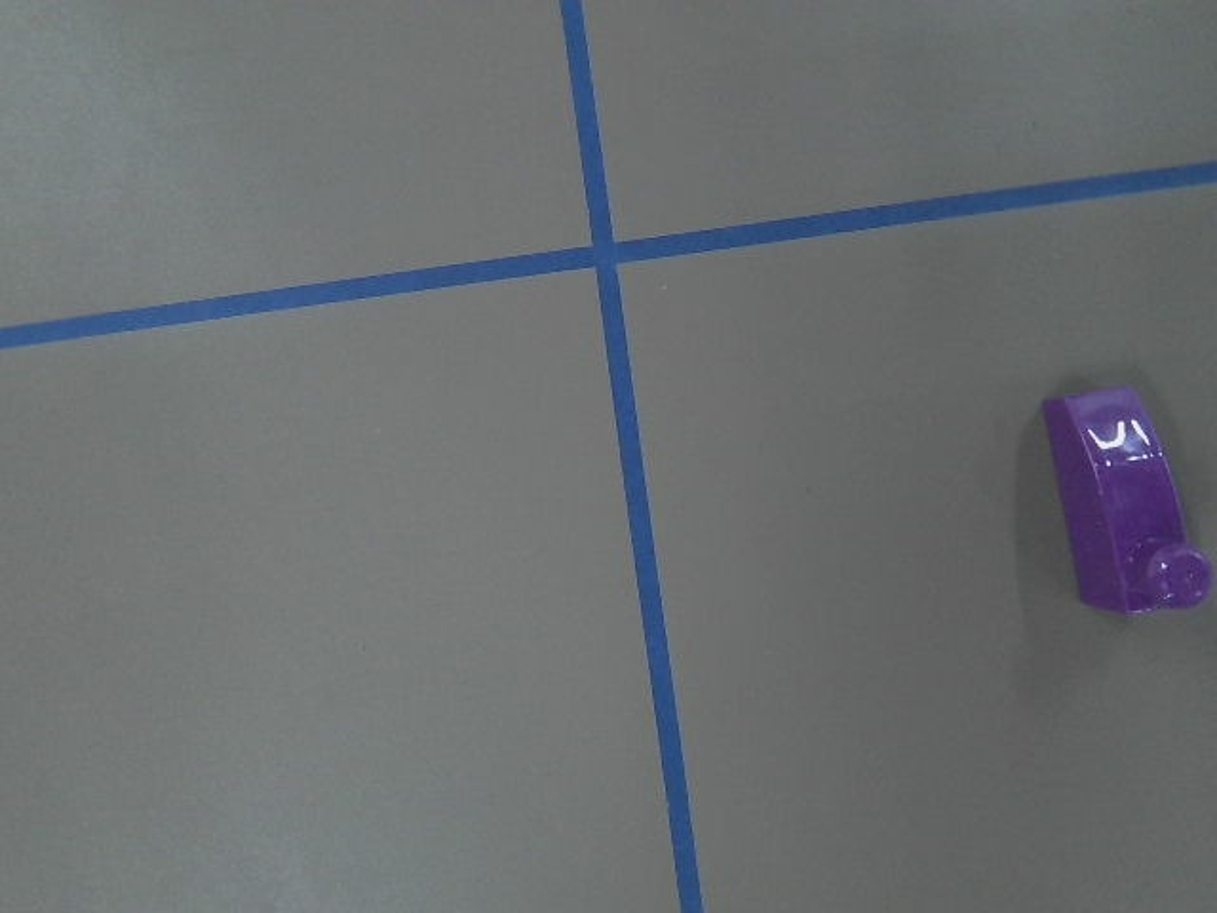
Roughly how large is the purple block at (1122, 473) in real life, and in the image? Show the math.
Physical size ≈ 9.5 cm
Edges: (1106, 390), (1150, 610)
Apparent size = √((1150 − 1106)² + (610 − 390)²) = 224 px
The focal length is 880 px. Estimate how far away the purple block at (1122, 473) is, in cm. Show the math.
Depth = focal length × physical size ÷ apparent size = 880 × 9.5 ÷ 224 = 37.3 cm
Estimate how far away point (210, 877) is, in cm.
41.2
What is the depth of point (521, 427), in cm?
41.3
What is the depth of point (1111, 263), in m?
0.409
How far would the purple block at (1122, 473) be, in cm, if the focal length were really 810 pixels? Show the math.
Depth = focal length × physical size ÷ apparent size = 810 × 9.5 ÷ 224 = 34.4 cm
